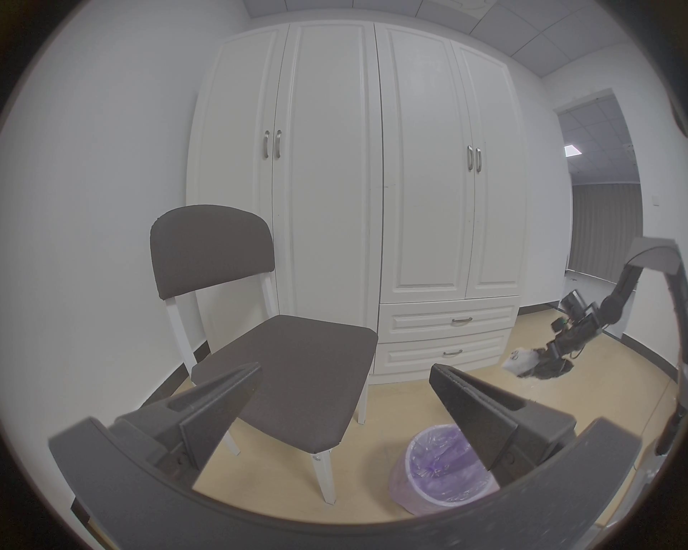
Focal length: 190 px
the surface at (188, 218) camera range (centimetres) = 33.8
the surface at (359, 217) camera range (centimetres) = 64.4
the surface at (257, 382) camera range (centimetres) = 8.8
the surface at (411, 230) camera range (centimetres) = 66.2
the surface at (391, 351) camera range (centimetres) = 78.2
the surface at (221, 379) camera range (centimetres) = 6.7
